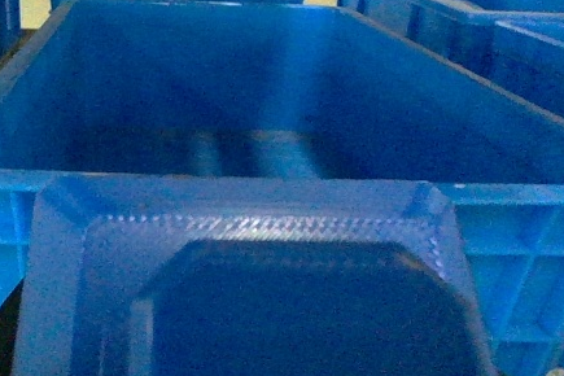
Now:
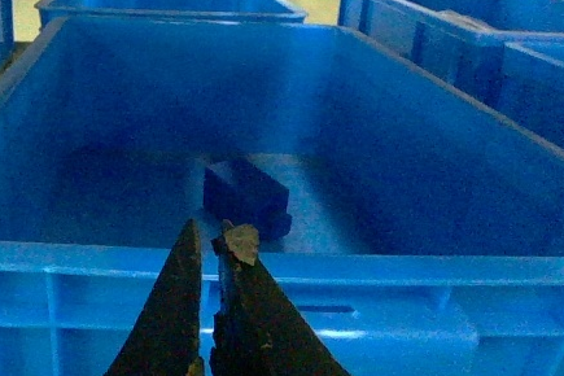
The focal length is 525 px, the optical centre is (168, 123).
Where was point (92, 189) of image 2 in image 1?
[102, 163]
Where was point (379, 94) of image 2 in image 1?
[375, 68]
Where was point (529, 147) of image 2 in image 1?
[511, 105]
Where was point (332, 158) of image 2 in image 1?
[331, 133]
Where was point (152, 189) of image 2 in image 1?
[159, 163]
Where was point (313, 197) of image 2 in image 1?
[312, 169]
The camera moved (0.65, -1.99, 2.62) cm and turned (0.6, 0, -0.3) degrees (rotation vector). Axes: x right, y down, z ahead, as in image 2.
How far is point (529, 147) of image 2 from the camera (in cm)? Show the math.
In image 1: (511, 105)
Lens distortion: small
With the camera's turn undone = (511, 105) rotated by (-0.6, 0, 0.3) degrees = (511, 112)
Parallax in y = 112 − 147 = -35 px
Pixels from centre = 112 − 123 = -11 px
Depth = (focal length × move down − pixels from centre × move ahead) / parallax = (525 × (-1.99) − (-11) × 2.62) / (-35) = (-1044.75 − (-28.82)) / (-35) = -1015.93 / (-35) = 29.0 cm
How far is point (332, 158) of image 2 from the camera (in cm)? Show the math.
In image 1: (331, 133)
Lens distortion: small
With the camera's turn undone = (331, 133) rotated by (-0.6, 0, 0.3) degrees = (331, 139)
Parallax in y = 139 − 158 = -19 px
Pixels from centre = 139 − 123 = 16 px
Depth = (focal length × move down − pixels from centre × move ahead) / parallax = (525 × (-1.99) − 16 × 2.62) / (-19) = (-1044.75 − 41.92) / (-19) = -1086.67 / (-19) = 57.2 cm
